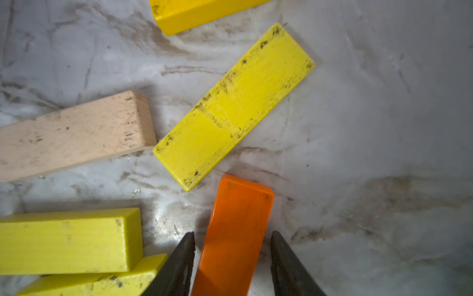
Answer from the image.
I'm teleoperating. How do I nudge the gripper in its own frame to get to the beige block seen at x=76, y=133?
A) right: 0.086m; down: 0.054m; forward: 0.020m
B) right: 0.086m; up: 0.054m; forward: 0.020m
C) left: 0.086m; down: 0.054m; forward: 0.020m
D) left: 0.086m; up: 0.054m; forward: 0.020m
D
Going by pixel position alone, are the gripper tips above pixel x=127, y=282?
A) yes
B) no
A
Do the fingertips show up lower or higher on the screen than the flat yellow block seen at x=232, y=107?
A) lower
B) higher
A
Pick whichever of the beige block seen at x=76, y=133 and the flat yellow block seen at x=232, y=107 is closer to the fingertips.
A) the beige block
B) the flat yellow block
B
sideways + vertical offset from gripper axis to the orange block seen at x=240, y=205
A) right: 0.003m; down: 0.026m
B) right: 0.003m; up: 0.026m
B
